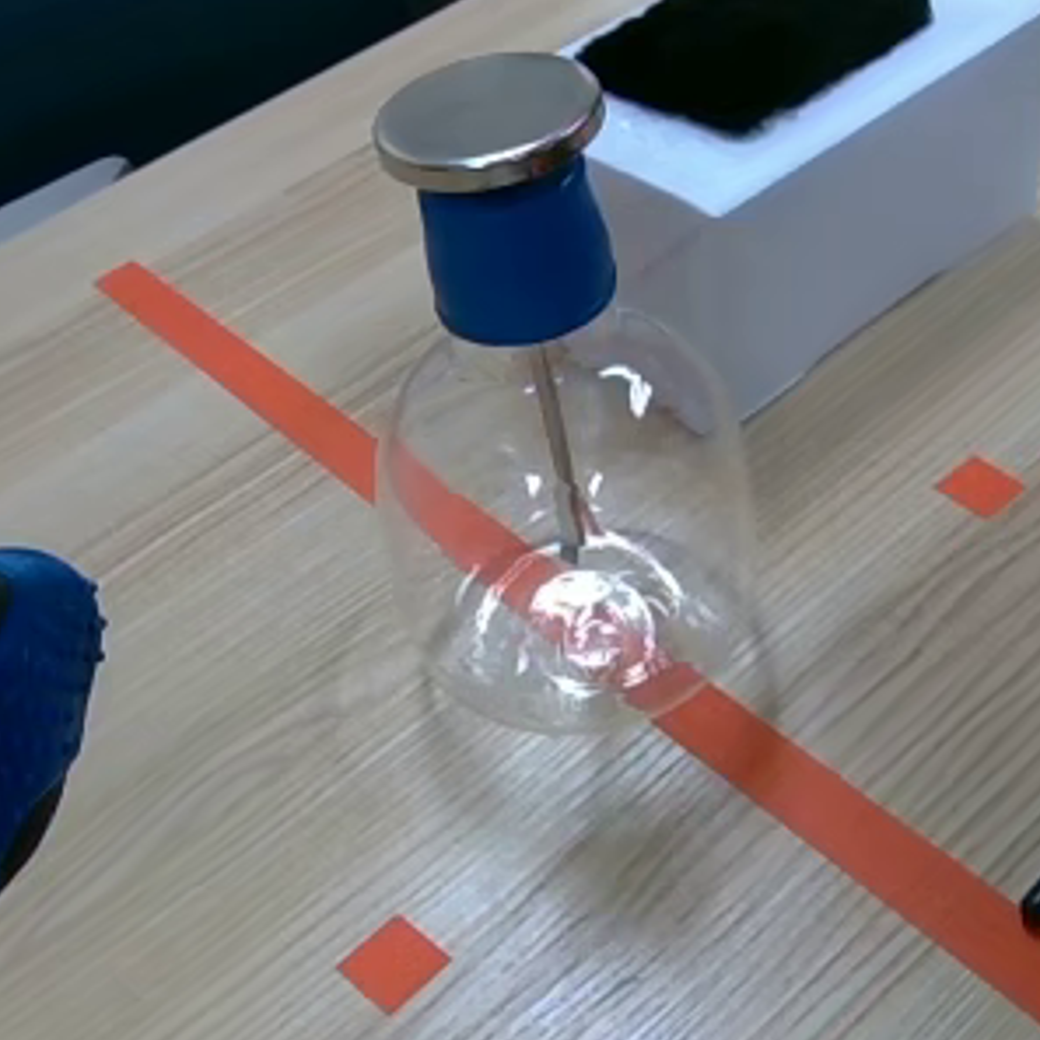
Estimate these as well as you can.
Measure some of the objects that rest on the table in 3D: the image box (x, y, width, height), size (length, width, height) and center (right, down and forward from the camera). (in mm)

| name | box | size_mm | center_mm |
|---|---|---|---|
| clear glass bottle | [375, 53, 378, 679] | [75, 62, 154] | [8, -15, 320] |

